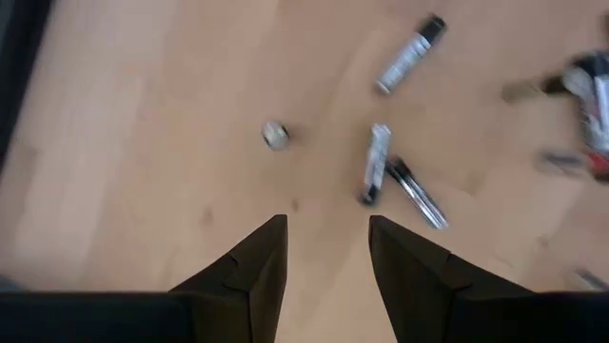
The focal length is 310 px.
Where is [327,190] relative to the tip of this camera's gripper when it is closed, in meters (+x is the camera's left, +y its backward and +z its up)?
(-0.001, -0.062, 0.011)

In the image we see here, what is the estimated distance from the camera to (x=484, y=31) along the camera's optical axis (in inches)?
6.05

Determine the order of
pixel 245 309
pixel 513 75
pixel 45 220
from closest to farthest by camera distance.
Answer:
pixel 245 309, pixel 513 75, pixel 45 220

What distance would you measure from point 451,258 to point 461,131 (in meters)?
0.111

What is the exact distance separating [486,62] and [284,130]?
4.33 inches

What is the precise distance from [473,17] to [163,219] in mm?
200

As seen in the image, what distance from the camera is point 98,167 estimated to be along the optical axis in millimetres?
179

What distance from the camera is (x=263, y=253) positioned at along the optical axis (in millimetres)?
73

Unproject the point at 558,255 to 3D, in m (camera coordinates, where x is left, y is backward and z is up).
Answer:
(-0.139, -0.169, -0.045)

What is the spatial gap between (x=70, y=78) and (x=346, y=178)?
165 mm

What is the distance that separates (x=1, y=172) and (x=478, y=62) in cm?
27.8

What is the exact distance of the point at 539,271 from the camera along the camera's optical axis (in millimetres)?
171

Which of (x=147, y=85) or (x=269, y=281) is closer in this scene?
(x=269, y=281)

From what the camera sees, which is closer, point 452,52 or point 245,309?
point 245,309

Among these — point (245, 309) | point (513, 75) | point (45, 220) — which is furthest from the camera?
point (45, 220)

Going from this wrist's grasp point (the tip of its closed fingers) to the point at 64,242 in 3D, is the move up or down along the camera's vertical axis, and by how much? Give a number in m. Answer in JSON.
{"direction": "down", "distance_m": 0.023}

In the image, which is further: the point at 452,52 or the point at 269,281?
the point at 452,52

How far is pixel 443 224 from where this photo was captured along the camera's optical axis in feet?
0.539

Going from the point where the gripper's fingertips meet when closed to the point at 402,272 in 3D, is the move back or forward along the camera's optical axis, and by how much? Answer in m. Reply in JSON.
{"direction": "back", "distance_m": 0.030}

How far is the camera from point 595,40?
0.151 metres

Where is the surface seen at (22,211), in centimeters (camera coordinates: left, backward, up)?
(17.4, -18.6, -2.2)

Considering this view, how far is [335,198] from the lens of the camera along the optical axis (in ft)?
0.565

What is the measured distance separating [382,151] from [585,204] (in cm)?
11.5

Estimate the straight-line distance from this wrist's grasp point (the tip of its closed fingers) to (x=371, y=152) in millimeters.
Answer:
64

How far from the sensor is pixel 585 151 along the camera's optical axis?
0.159 m

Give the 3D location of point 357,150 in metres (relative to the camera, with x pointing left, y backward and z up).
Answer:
(-0.027, -0.167, 0.013)

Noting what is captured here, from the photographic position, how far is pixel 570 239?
0.547 feet
